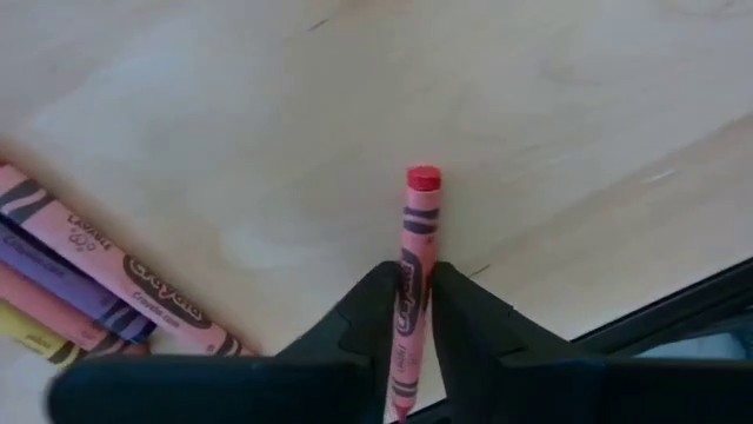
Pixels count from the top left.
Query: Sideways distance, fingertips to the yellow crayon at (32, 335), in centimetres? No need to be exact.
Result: left: 9
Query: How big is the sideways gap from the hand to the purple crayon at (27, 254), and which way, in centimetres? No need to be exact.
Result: left: 9
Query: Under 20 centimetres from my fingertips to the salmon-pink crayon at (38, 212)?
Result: Yep.
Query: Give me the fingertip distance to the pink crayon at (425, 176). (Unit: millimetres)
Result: 40
